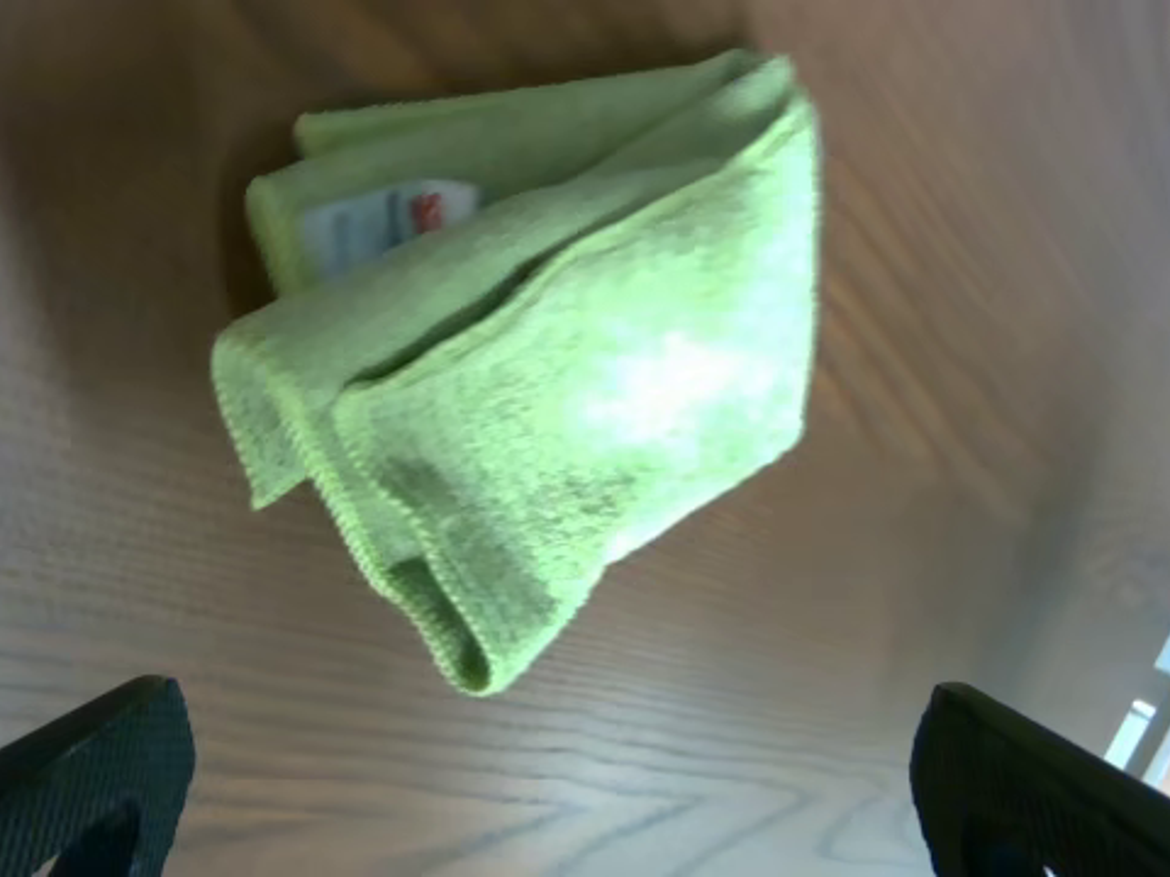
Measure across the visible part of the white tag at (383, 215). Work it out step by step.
Real size ~ 3.5 cm
Opposite edges: (310, 247), (463, 182)
Size in pixels = sqrt((463 - 310)**2 + (247 - 182)**2) = 166 px
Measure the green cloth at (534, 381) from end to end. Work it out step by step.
Real size ~ 13.3 cm
Opposite edges: (492, 95), (570, 618)
Size in pixels = sqrt((570 - 492)**2 + (618 - 95)**2) = 529 px
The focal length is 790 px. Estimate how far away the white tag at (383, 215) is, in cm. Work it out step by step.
Depth = focal length * real size / size in pixels = 790 * 3.5 / 166 = 16.7 cm
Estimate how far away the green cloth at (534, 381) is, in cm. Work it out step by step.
Depth = focal length * real size / size in pixels = 790 * 13.3 / 529 = 19.9 cm
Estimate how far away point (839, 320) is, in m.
0.30
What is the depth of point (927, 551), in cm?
41.5
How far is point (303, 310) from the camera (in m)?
0.14
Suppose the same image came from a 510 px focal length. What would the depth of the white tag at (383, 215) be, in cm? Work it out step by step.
Depth = focal length * real size / size in pixels = 510 * 3.5 / 166 = 10.8 cm
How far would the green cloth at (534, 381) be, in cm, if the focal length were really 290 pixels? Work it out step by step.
Depth = focal length * real size / size in pixels = 290 * 13.3 / 529 = 7.3 cm
